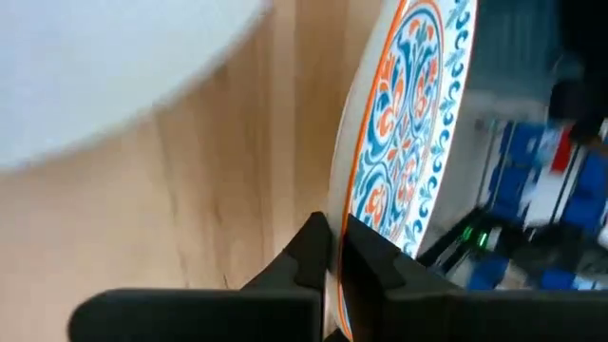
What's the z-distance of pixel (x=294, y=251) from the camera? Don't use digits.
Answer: seventy-five millimetres
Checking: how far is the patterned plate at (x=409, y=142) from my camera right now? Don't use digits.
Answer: one hundred seventy-five millimetres
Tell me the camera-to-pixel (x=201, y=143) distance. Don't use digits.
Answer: one hundred fifty-five millimetres
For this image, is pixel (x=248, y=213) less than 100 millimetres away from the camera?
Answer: nope
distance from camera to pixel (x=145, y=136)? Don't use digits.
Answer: one hundred thirty-four millimetres
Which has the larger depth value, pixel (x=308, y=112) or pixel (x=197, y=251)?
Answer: pixel (x=308, y=112)
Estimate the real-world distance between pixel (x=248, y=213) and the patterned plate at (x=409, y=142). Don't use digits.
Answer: one hundred four millimetres
